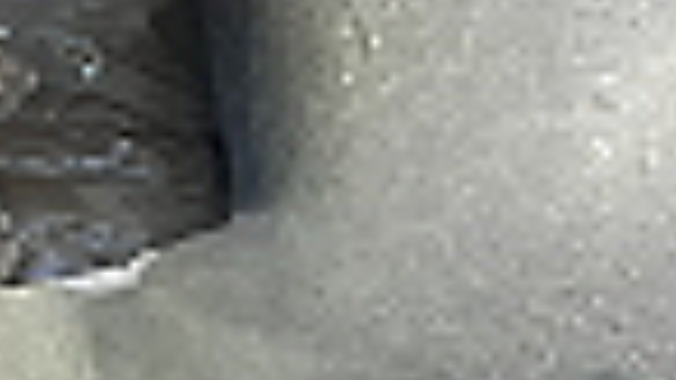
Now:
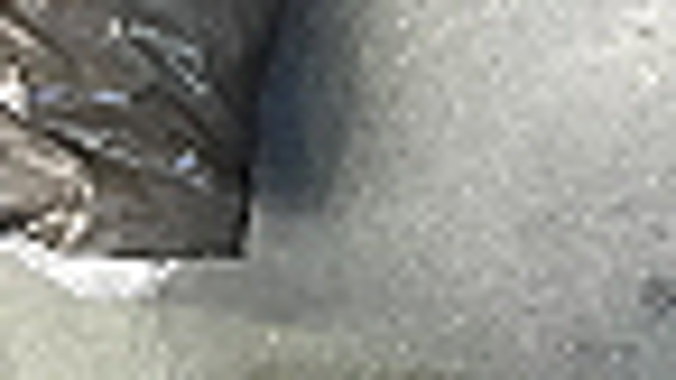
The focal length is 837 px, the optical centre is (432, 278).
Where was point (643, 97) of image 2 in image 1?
[597, 172]
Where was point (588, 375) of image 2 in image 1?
out of view
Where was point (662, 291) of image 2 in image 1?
out of view
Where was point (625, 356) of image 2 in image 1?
out of view
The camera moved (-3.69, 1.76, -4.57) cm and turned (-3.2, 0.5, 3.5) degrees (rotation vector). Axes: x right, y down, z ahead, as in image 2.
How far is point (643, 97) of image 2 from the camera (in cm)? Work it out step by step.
In image 1: (597, 172)
Lens distortion: small
Corrected for the turn = (597, 172) rotated by (3.2, -0.5, -3.5) degrees = (583, 115)
Disparity in x = 583 - 643 = -60 px
Pixels from centre = 583 - 432 = 151 px
Depth = (focal length · move right - pixels from centre · move ahead) / disparity = (837 · (-3.69) - 151 · (-4.57)) / (-60) = (-3088.53 - (-690.07)) / (-60) = -2398.46 / (-60) = 40.0 cm
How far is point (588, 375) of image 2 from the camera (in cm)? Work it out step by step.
In image 1: out of view, so can't triangulate
Depth by eye ≈ 47.2 cm
